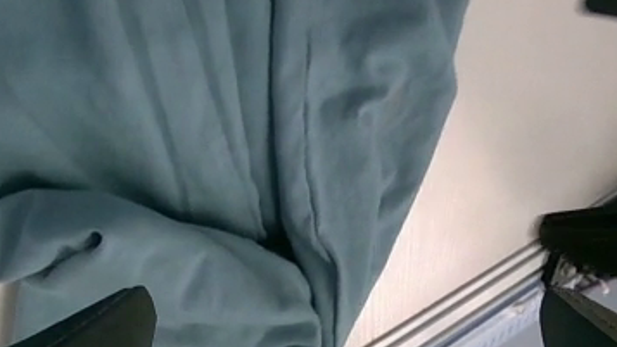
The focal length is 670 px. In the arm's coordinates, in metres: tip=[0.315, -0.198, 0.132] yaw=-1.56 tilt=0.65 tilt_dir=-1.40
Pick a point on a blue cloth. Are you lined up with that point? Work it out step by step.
Blue cloth: pixel (123, 42)
Spot straight below the gripper: (94, 71)
Gap right in the picture ≈ 0.011 m
Gap up in the picture ≈ 0.008 m
Picture right, in the arm's axes = (cos(yaw), sin(yaw)) = (cos(-1.56), sin(-1.56)) = (0.011, -1.000)
Picture up, in the arm's axes = (-sin(yaw), cos(yaw)) = (1.000, 0.011)
Move = gap right × picture right + gap up × picture up = 0.011 × (0.011, -1.000) + 0.008 × (1.000, 0.011) = (0.008, -0.011) m
Goal = tip + move = (0.315, -0.198) + (0.008, -0.011) = (0.323, -0.209) m
Length of the move = √(0.008² + (-0.011)²) = 0.014 m
Lined up (within 0.02 m)? 0.014 < 0.02, so yes
